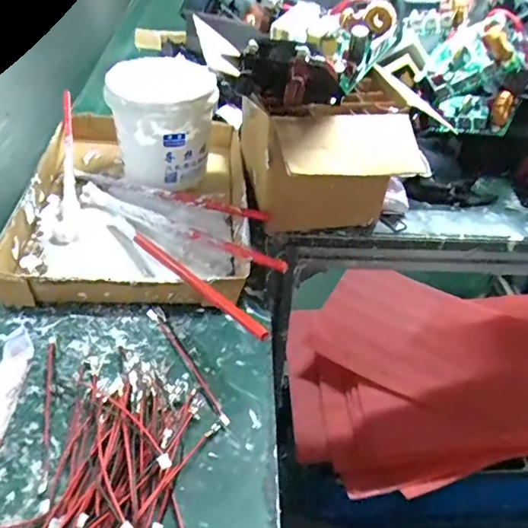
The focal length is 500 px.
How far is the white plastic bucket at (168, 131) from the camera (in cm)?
59.7
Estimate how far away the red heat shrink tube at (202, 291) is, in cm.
45.0
